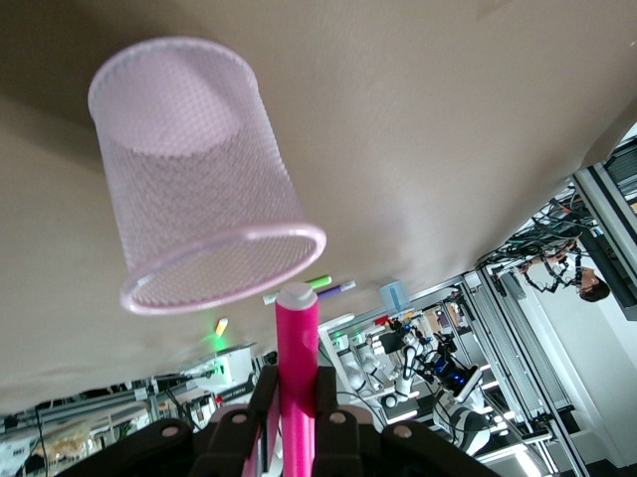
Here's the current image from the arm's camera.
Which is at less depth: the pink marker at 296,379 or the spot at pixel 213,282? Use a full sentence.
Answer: Looking at the pink marker at 296,379 and the spot at pixel 213,282, what sits nearer the lens is the pink marker at 296,379.
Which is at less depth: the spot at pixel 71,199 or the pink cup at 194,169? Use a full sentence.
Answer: Looking at the spot at pixel 71,199 and the pink cup at 194,169, what sits nearer the lens is the pink cup at 194,169.
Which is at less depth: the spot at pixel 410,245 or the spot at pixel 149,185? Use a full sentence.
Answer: Looking at the spot at pixel 410,245 and the spot at pixel 149,185, what sits nearer the lens is the spot at pixel 149,185.
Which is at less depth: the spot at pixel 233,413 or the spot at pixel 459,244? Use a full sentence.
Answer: Looking at the spot at pixel 233,413 and the spot at pixel 459,244, what sits nearer the lens is the spot at pixel 233,413.
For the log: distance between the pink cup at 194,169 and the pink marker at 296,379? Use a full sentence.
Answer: The real-world distance between the pink cup at 194,169 and the pink marker at 296,379 is approximately 8.5 centimeters.
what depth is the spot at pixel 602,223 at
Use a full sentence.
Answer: The spot at pixel 602,223 is at a depth of 67.6 centimeters.
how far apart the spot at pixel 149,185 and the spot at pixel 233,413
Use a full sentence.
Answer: The estimated distance from the spot at pixel 233,413 to the spot at pixel 149,185 is 8.3 centimeters.
